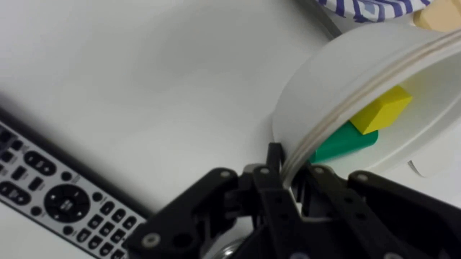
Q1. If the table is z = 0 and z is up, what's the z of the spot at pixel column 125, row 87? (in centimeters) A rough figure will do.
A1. It's 0 cm up.

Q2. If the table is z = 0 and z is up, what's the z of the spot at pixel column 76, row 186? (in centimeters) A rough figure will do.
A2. Its height is 2 cm.

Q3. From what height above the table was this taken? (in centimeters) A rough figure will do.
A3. The camera is at 21 cm.

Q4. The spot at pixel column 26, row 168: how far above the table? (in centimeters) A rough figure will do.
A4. Its height is 2 cm.

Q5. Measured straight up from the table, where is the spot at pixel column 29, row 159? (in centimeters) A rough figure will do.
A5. Its height is 2 cm.

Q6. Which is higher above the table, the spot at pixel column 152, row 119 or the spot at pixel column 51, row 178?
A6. The spot at pixel column 51, row 178 is higher.

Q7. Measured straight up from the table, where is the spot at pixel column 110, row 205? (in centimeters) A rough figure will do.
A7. It's 2 cm up.

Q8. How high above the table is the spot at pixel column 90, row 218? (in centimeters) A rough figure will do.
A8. Its height is 2 cm.

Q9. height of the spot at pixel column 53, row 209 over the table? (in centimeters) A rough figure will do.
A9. Its height is 2 cm.

